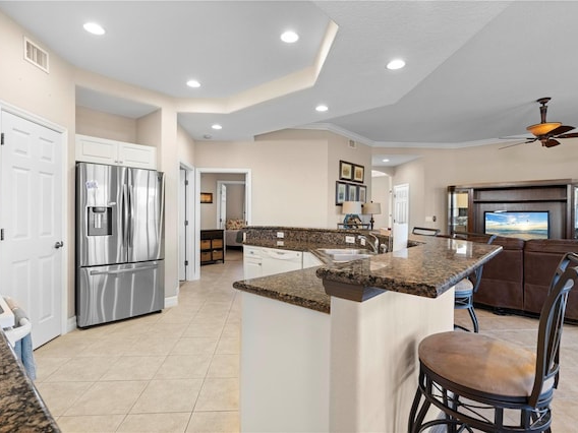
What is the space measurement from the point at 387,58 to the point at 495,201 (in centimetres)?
491

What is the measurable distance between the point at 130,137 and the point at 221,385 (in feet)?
11.2

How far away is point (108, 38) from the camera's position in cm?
257

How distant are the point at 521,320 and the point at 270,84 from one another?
12.5 ft

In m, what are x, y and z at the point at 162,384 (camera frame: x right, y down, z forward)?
(-0.88, 1.17, 2.15)

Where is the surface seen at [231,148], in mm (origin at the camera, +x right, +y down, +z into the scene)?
(-979, -1152, 5299)

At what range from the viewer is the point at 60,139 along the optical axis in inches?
114

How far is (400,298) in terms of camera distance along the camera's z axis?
4.21 feet

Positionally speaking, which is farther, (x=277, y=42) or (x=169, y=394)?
(x=277, y=42)

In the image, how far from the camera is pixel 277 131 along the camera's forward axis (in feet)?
17.5

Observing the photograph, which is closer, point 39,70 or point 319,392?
point 319,392

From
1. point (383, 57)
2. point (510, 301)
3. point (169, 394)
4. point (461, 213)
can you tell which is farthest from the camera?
point (461, 213)

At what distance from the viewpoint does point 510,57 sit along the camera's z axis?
117 inches

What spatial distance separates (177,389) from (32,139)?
233 cm

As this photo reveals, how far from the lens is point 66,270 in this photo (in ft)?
9.77

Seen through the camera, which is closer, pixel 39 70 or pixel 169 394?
pixel 169 394

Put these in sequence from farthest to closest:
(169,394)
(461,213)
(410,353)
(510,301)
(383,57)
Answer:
1. (461,213)
2. (510,301)
3. (383,57)
4. (169,394)
5. (410,353)

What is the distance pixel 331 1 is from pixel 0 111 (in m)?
2.45

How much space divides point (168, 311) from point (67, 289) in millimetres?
1085

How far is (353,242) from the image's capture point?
345 cm

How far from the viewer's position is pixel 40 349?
266 cm

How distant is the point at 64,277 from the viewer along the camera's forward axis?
2963mm

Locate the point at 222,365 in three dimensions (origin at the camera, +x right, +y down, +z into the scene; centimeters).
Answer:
(-52, 116, 243)
